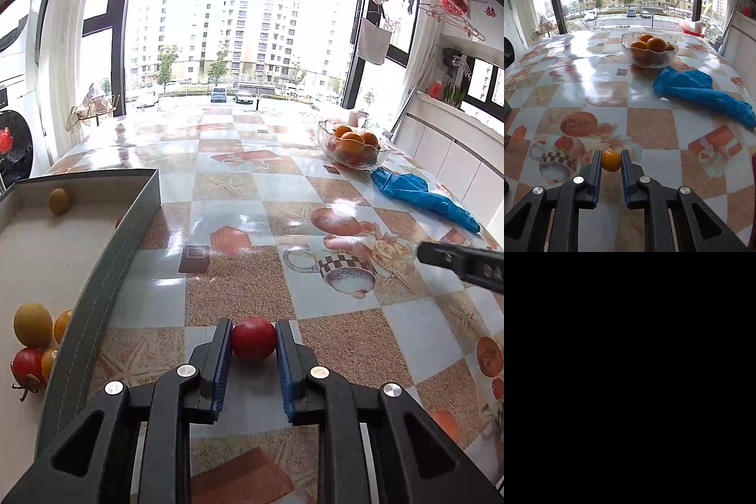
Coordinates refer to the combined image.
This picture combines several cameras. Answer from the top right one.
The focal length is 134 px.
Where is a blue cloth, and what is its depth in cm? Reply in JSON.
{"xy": [701, 94], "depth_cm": 16.8}
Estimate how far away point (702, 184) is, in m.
0.112
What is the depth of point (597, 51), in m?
0.320
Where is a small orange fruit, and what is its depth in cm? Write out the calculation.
Pixel: (611, 161)
Edges: (611, 149), (611, 172)
Size in pixels = 172 − 149 = 23 px
Actual size ≈ 2.0 cm
Distance from the camera = focal length × actual size / size in pixels = 134 × 2.0 / 23 = 11.7 cm
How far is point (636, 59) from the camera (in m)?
0.233
